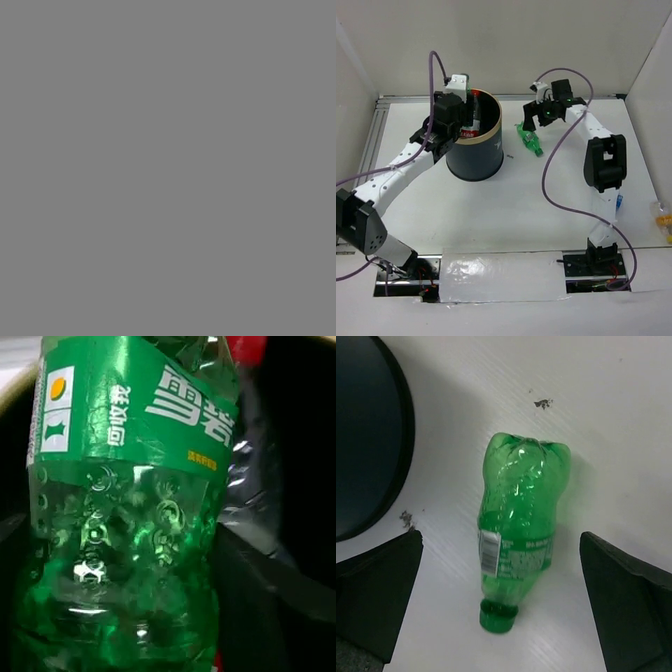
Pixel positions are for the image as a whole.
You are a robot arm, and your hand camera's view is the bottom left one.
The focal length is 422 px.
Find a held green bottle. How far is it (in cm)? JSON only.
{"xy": [126, 488], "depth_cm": 11.9}
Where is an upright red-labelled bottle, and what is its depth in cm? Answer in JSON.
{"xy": [251, 465], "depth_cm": 18.4}
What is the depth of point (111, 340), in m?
0.123
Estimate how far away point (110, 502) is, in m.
0.119
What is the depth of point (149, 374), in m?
0.123
